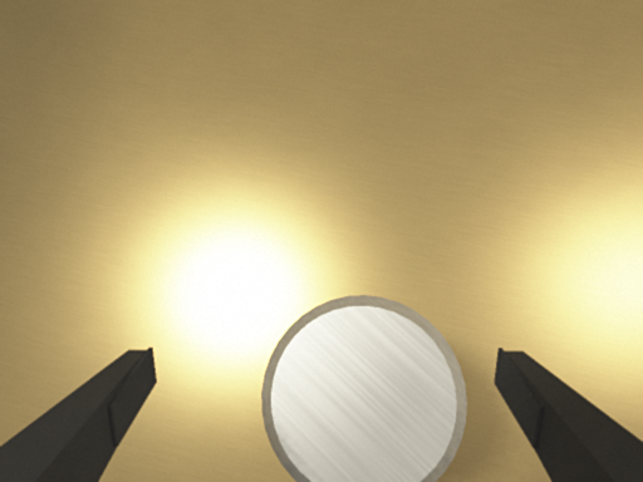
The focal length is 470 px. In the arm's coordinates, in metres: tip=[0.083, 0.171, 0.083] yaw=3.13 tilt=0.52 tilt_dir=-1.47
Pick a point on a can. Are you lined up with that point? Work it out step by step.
Can: at (363, 394)
Spot straight below the gripper: (331, 361)
Gap right in the picture ≈ 0.010 m
Gap up in the picture ≈ -0.010 m
Picture right, in the arm's axes = (cos(yaw), sin(yaw)) = (cos(3.13), sin(3.13)) = (-1.000, 0.012)
Picture up, in the arm's axes = (-sin(yaw), cos(yaw)) = (-0.012, -1.000)
Move = gap right * picture right + gap up * picture up = 0.010 * (-1.000, 0.012) + (-0.010) * (-0.012, -1.000) = (-0.010, 0.010) m
New position = tip + move = (0.083, 0.171) + (-0.010, 0.010) = (0.073, 0.181) m
Distance to move = sqrt((-0.010)^2 + 0.010^2) = 0.014 m
Lined up (within 0.02 m)? 0.014 < 0.02, so yes
